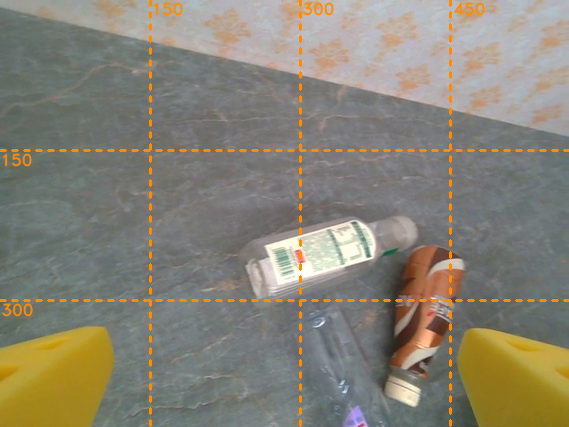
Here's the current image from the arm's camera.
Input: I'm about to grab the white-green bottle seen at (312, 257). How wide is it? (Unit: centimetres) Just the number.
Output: 5.2
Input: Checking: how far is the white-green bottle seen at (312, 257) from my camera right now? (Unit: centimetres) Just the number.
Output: 32.0
